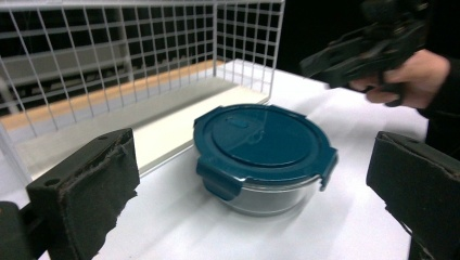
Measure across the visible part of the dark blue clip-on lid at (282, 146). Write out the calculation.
Real span ≈ 13.6 cm
Edges: (201, 155), (328, 142)
Span in pixels = √((328 − 201)² + (155 − 142)²) = 128 px
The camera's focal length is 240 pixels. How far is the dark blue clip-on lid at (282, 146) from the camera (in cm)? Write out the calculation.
Depth = focal length × real span / span in pixels = 240 × 13.6 / 128 = 25.5 cm
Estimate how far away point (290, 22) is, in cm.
73.6
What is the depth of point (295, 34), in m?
0.74
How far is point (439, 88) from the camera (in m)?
0.31
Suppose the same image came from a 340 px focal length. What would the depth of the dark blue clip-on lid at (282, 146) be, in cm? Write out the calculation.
Depth = focal length × real span / span in pixels = 340 × 13.6 / 128 = 36.1 cm
